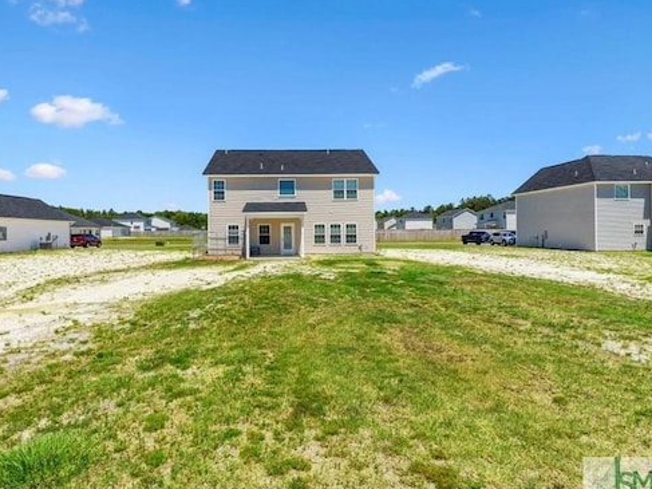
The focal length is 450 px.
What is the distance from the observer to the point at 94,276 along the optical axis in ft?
64.3

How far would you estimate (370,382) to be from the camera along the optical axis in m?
6.04

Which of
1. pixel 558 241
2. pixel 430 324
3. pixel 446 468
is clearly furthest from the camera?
pixel 558 241

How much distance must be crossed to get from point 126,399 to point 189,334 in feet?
10.3

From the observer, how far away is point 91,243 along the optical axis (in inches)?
1883

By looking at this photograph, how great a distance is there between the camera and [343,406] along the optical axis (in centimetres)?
531

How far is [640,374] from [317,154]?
28.9 meters

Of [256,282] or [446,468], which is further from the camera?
[256,282]

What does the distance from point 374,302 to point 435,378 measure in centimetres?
532

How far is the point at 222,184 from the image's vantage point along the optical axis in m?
30.8

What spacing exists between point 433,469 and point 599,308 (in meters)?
9.34

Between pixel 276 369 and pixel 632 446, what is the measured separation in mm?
4103

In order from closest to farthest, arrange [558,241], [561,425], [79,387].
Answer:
[561,425]
[79,387]
[558,241]

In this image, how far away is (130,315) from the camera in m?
10.9

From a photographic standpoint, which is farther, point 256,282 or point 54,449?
point 256,282

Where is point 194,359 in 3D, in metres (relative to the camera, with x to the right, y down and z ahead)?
(-2.07, 1.81, 7.04)

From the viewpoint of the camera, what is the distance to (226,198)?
3079 cm

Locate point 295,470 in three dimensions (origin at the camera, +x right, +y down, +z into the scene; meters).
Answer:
(-0.28, 2.01, 4.08)

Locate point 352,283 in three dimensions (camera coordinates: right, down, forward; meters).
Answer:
(0.83, 1.25, 14.86)

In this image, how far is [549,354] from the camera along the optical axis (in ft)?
25.1

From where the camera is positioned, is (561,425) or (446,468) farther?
(561,425)

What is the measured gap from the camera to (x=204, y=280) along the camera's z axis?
17.3 m

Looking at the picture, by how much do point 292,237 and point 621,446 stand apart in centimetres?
2599
